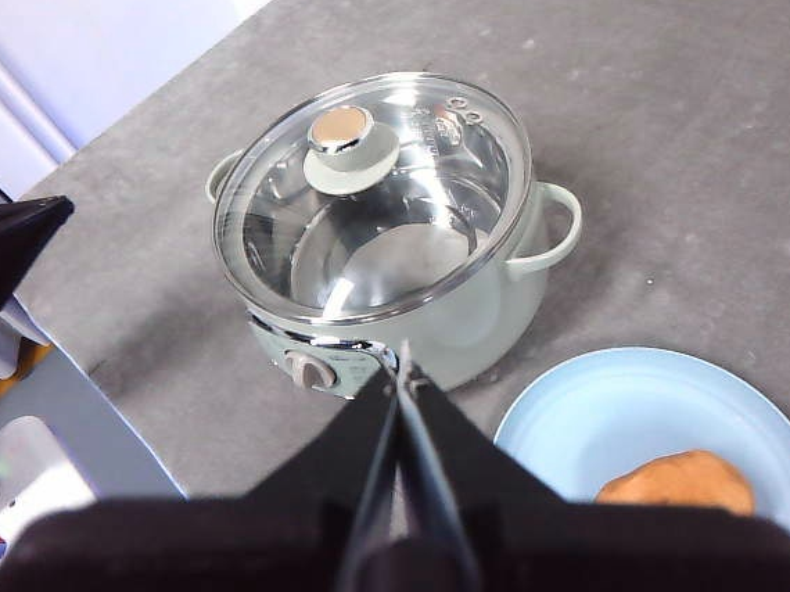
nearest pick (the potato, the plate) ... The potato
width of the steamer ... 235 mm
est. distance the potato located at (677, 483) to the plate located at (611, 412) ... 86 mm
